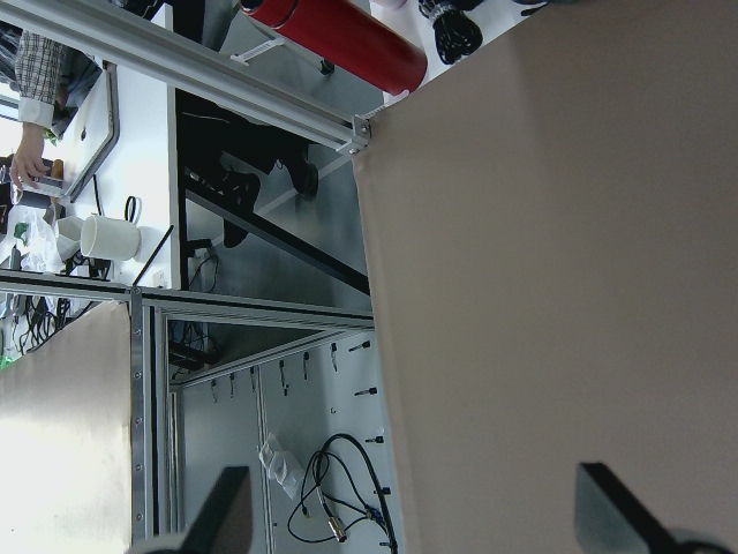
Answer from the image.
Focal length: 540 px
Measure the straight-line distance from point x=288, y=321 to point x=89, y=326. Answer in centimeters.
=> roughly 38.2 cm
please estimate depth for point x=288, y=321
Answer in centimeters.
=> roughly 114.2 cm
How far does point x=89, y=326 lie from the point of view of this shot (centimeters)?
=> roughly 102.5 cm
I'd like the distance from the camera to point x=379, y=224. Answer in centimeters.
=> roughly 63.0 cm
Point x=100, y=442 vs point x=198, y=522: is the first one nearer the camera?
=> no
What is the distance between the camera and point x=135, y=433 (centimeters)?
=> roughly 86.7 cm
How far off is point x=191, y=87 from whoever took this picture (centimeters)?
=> roughly 48.1 cm
